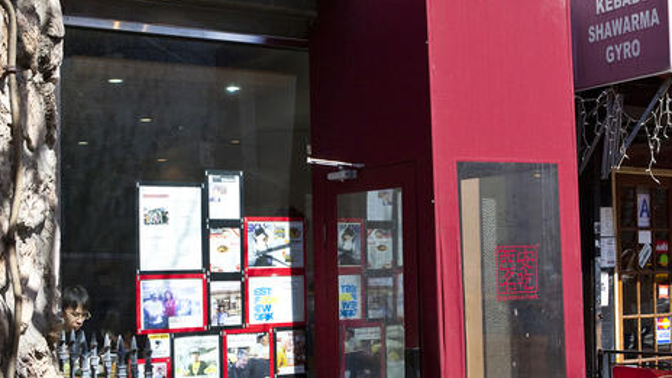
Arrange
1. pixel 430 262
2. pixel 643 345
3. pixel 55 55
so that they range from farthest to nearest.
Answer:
pixel 643 345
pixel 430 262
pixel 55 55

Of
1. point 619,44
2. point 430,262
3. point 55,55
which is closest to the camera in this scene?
point 55,55

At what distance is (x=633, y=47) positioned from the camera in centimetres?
771

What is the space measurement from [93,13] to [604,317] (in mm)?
5134

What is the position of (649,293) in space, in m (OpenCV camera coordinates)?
(2.99, 1.00, 9.50)

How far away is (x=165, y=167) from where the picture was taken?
6889 millimetres

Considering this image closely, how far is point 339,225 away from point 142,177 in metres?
1.40

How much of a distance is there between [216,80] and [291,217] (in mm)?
1139

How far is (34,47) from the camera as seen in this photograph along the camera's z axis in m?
3.46

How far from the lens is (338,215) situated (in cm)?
701

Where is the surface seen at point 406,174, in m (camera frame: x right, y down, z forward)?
(0.46, -0.09, 6.49)

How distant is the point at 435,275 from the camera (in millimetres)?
6236

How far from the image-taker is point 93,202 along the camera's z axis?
662 cm

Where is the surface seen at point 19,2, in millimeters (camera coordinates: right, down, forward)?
(-1081, -638, 3406)

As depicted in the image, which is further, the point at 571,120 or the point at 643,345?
the point at 643,345

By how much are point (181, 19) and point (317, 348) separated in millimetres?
2520

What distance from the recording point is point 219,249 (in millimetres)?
7031

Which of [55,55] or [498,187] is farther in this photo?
[498,187]

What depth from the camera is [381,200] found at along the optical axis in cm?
668

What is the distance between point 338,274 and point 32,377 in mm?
3875

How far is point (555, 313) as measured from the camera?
6.80 meters

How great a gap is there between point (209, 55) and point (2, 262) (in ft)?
13.6
